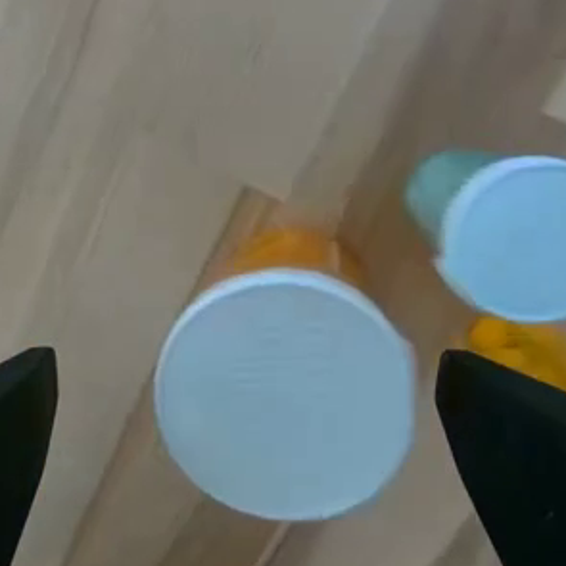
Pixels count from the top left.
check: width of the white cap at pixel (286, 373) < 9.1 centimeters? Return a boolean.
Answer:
true
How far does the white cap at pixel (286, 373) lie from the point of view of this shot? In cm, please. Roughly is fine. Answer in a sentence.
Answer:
I'd estimate 14 centimeters.
